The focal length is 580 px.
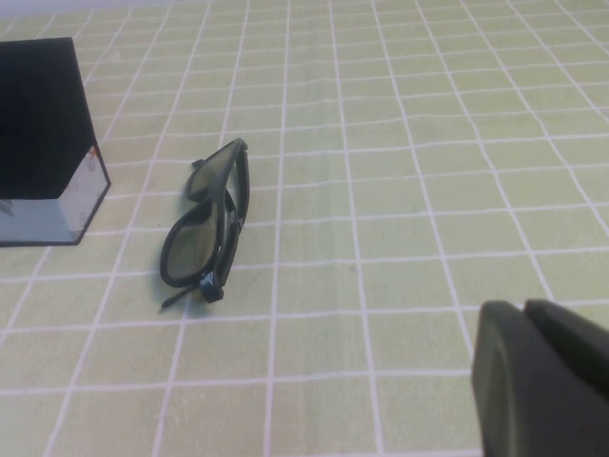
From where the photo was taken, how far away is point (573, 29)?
54.8cm

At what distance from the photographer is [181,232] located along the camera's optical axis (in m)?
0.357

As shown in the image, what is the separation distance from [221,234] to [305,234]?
0.055m

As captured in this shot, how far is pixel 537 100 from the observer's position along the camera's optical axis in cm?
45.0

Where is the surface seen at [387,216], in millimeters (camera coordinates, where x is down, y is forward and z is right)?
(-15, 357, 53)

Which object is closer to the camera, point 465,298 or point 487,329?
point 487,329

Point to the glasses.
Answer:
(205, 233)

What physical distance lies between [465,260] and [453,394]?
0.089 metres

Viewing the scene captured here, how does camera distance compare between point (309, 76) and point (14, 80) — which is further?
point (309, 76)

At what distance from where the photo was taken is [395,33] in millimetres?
574

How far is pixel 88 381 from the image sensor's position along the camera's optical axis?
0.281m

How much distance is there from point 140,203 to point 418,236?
18.4 cm

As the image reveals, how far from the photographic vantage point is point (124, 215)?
37.9 centimetres

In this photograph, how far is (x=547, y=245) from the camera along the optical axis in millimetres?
329

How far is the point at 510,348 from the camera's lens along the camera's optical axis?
0.312ft

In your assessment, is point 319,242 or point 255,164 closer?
point 319,242

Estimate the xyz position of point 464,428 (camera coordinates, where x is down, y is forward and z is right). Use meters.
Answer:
(0.080, 0.247, 0.069)

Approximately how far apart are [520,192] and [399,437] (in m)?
0.191
